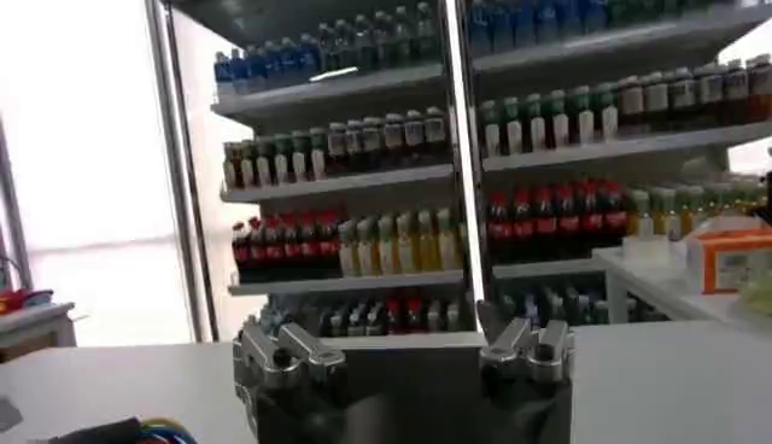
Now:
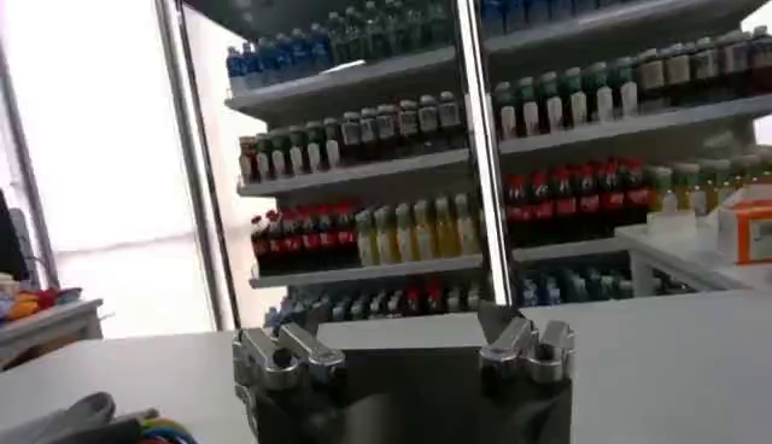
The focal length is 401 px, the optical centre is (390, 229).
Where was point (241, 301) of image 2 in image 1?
[220, 308]
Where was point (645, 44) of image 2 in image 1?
[627, 70]
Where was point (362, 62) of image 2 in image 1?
[350, 73]
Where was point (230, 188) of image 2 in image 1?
[213, 194]
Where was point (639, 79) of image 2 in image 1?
[620, 104]
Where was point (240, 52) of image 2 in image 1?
[229, 58]
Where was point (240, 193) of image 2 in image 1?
[223, 199]
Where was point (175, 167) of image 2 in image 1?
[159, 168]
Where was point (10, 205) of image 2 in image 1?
out of view
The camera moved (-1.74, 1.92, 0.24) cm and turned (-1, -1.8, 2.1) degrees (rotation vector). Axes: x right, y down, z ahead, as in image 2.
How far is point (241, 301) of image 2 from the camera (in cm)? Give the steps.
In image 1: (220, 308)
Lens distortion: small
With the camera's turn undone = (220, 308) rotated by (1, 1.8, -2.1) degrees = (238, 306)
Disparity in y = 306 − 301 = 5 px, too small to triangulate
Depth by eye ≈ 228.9 cm
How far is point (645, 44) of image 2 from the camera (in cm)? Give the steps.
In image 1: (627, 70)
Lens distortion: small
With the camera's turn undone = (627, 70) rotated by (1, 1.8, -2.1) degrees = (640, 50)
Disparity in y = 50 − 44 = 6 px, too small to triangulate
Depth by eye ≈ 139.3 cm
